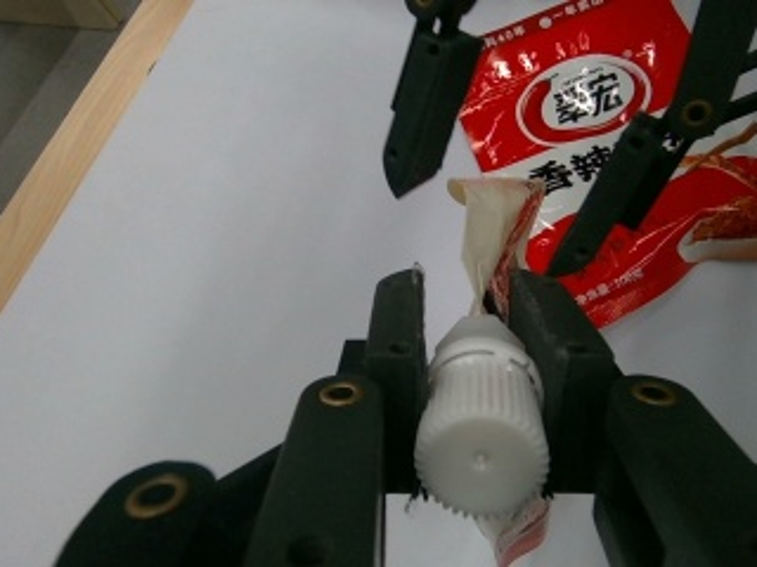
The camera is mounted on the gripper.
[INFO] d(the packet at (x=580, y=64), the white screw cap at (x=479, y=442)): 33 centimeters
[INFO] the white screw cap major axis length: 3 centimeters
[INFO] the white screw cap width (real): 2 centimeters
[INFO] camera-nearest of the white screw cap and the packet at (x=580, y=64): the white screw cap
